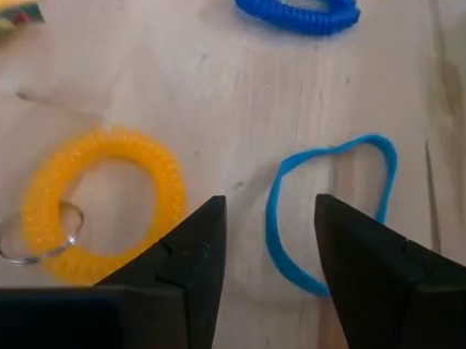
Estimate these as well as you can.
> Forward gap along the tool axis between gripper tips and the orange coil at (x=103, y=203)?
Roughly 0.9 cm.
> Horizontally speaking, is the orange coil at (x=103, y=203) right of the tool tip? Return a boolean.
False
